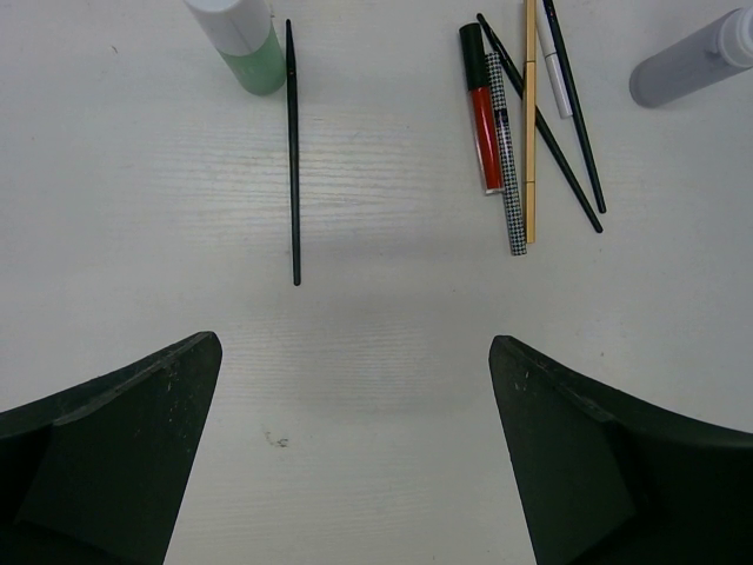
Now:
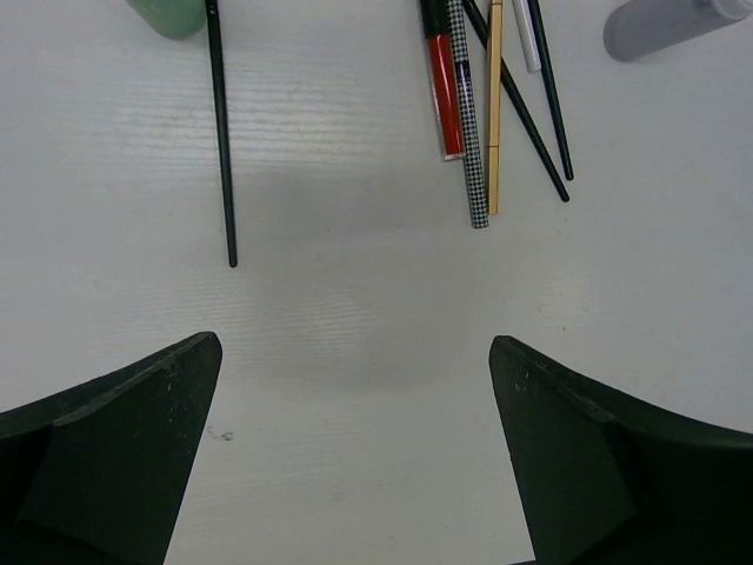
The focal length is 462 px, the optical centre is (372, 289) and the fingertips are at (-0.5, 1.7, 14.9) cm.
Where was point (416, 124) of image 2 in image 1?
[460, 163]
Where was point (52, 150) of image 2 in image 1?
[156, 184]
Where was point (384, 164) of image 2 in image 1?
[431, 197]
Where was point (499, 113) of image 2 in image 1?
[534, 153]
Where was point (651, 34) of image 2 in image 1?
[671, 83]
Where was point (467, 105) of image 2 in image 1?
[506, 146]
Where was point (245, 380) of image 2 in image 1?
[302, 390]
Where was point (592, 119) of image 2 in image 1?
[622, 159]
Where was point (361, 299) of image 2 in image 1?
[409, 318]
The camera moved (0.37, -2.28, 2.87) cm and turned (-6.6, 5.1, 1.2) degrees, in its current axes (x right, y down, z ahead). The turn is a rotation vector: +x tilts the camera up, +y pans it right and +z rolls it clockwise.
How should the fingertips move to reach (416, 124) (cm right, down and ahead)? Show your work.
Match in image 1: (460, 163)
Lens distortion: small
Without the rotation = (460, 163) rotated by (6.6, -5.1, -1.2) degrees = (417, 104)
Disparity in y = 104 - 124 = -20 px
Pixels from centre = 104 - 289 = -185 px
Depth = (focal length · move down - pixels from centre · move ahead) / disparity = (462 · (-2.28) - (-185) · 2.87) / (-20) = (-1053.36 - (-530.95)) / (-20) = -522.41 / (-20) = 26.1 cm
Right of the camera = (x - centre x) · depth / focal length = (416 - 372) · 26.1 / 462 = 2.5 cm
Down from the camera = (y - centre y) · depth / focal length = (124 - 289) · 26.1 / 462 = -9.3 cm
Offset = (right, down, depth) - fingertips = (2.5, -9.3, 26.1) - (-0.5, 1.7, 14.9) = (3.0, -11.0, 11.2) cm
Would closing now pinch that exact spot? no
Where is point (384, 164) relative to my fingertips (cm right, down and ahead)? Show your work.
Match in image 1: (431, 197)
Lens distortion: small
Without the rotation = (431, 197) rotated by (6.6, -5.1, -1.2) degrees = (388, 140)
Disparity in y = 140 - 164 = -24 px
Pixels from centre = 140 - 289 = -149 px
Depth = (focal length · move down - pixels from centre · move ahead) / disparity = (462 · (-2.28) - (-149) · 2.87) / (-24) = (-1053.36 - (-427.63)) / (-24) = -625.73 / (-24) = 26.1 cm
Right of the camera = (x - centre x) · depth / focal length = (384 - 372) · 26.1 / 462 = 0.7 cm
Down from the camera = (y - centre y) · depth / focal length = (164 - 289) · 26.1 / 462 = -7.1 cm
Offset = (right, down, depth) - fingertips = (0.7, -7.1, 26.1) - (-0.5, 1.7, 14.9) = (1.2, -8.8, 11.2) cm
Would closing now pinch that exact spot? no
